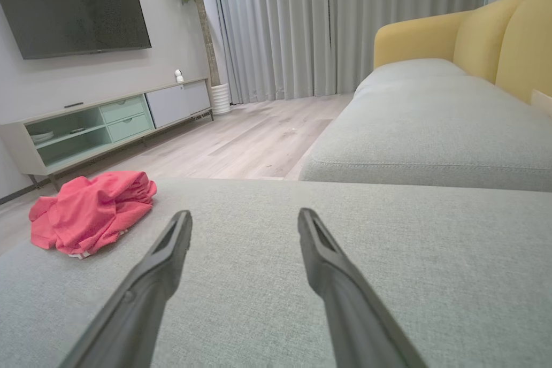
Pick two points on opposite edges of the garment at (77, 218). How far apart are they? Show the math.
True size ≈ 20.7 cm
Endpoints: (34, 244), (148, 179)
Apparent size = √((148 − 34)² + (244 − 179)²) = 131 px
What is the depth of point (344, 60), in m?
3.264
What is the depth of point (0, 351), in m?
0.241
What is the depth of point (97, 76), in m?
2.298
